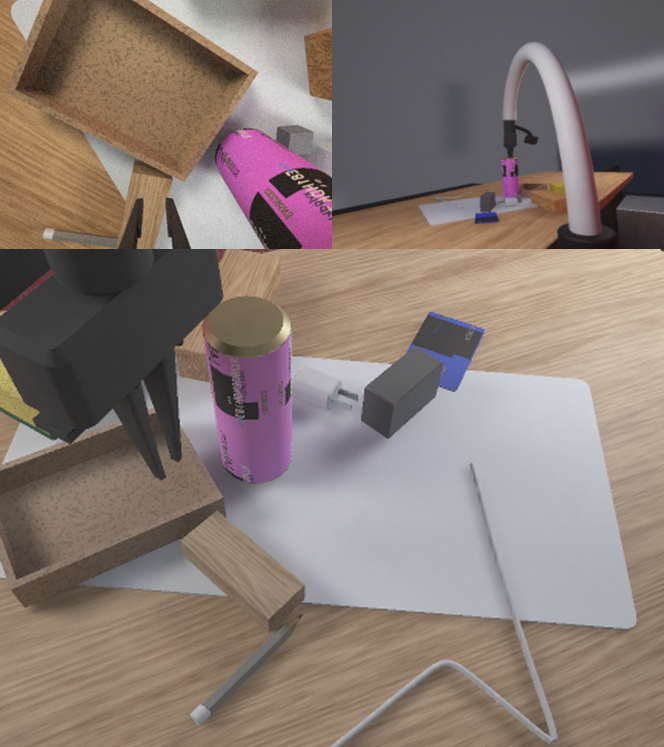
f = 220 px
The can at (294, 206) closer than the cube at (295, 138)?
Yes.

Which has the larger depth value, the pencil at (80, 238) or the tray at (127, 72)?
The pencil.

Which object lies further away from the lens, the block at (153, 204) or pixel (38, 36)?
The block at (153, 204).

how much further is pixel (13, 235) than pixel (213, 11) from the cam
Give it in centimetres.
5 centimeters.

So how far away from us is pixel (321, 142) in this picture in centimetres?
20 centimeters.

